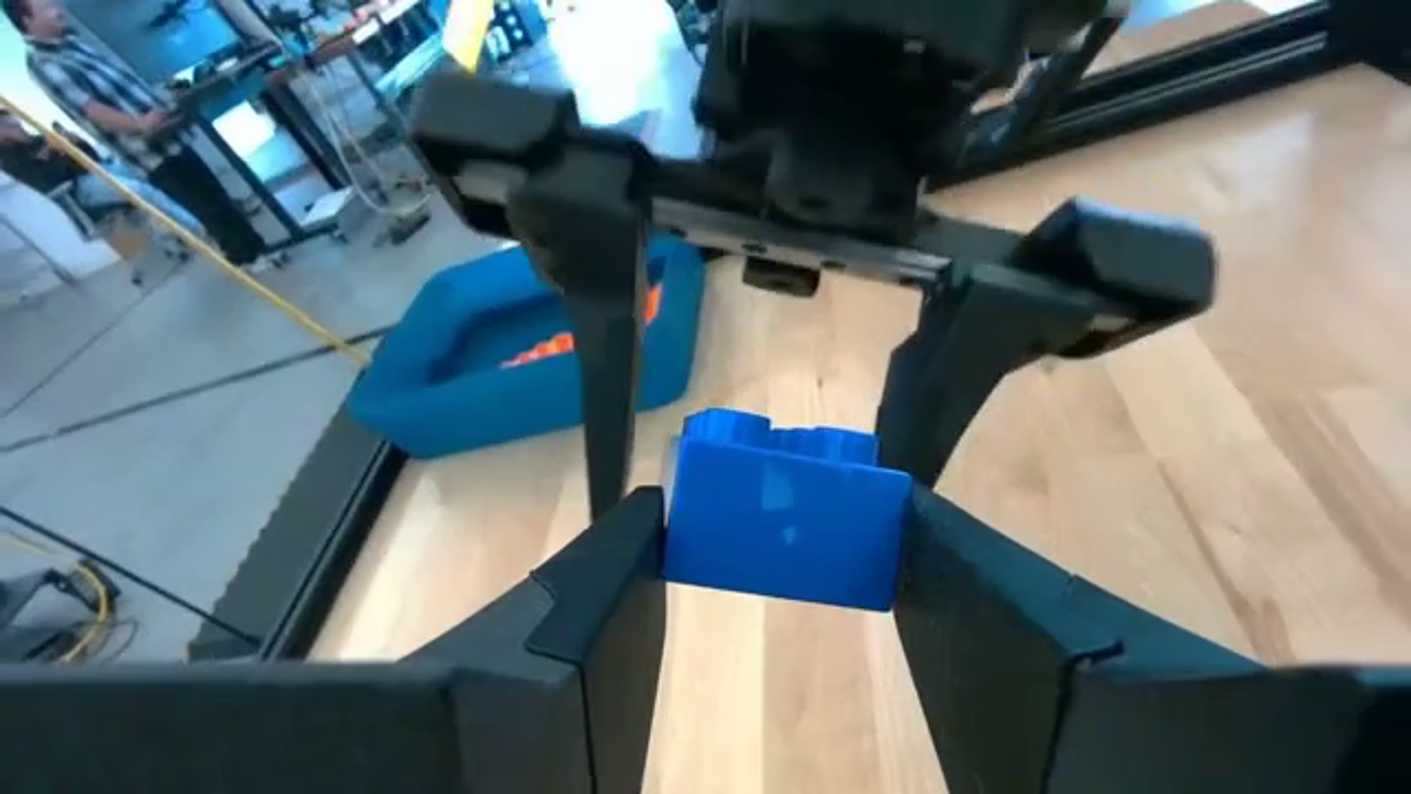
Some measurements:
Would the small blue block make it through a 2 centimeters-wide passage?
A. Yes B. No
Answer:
B.
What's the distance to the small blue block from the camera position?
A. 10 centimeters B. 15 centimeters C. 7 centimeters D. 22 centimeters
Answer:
A.
